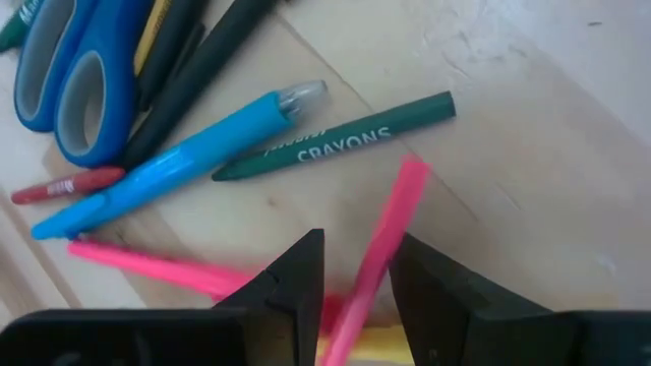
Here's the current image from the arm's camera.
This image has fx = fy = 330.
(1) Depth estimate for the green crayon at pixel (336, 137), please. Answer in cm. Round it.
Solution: roughly 11 centimeters
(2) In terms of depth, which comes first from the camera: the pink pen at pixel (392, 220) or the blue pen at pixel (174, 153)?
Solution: the pink pen
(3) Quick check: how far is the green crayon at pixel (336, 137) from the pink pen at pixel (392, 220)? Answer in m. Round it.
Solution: roughly 0.03 meters
